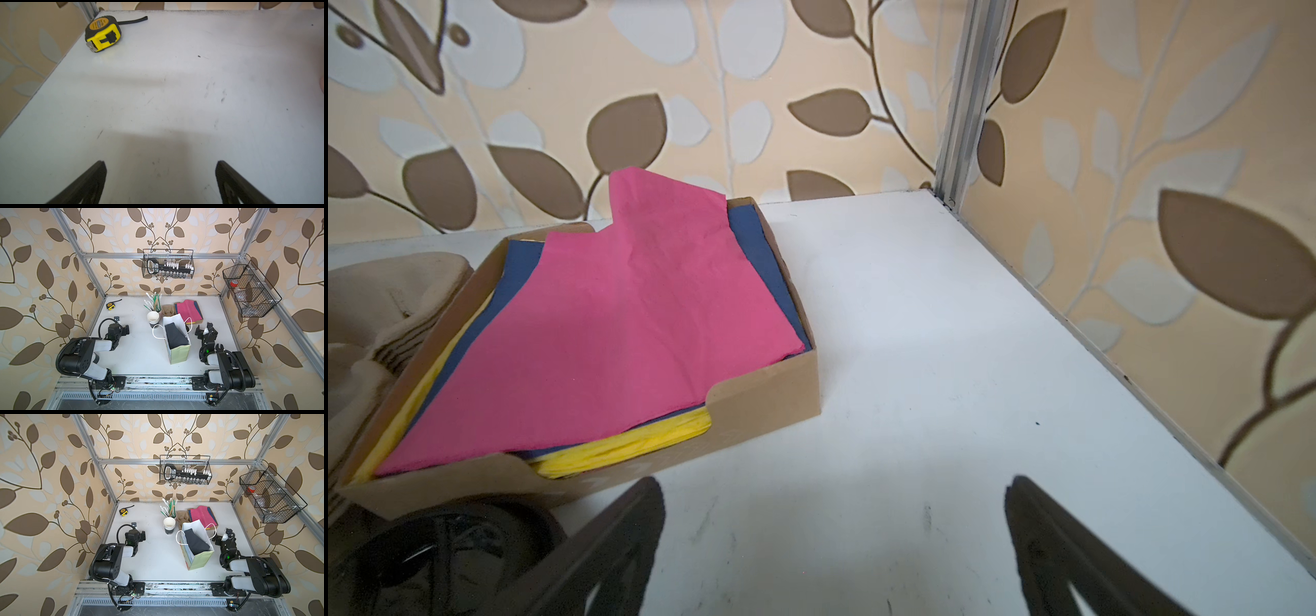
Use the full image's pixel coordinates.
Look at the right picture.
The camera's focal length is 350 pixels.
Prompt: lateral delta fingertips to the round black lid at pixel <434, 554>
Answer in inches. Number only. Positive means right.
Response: -6.5

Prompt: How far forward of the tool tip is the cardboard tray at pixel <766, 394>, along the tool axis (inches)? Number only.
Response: 3.6

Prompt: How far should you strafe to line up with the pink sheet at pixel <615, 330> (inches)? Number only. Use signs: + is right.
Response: -5.4

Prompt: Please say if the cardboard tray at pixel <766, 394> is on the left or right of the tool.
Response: left

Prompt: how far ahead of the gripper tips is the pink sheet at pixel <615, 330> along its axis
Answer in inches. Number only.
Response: 4.9

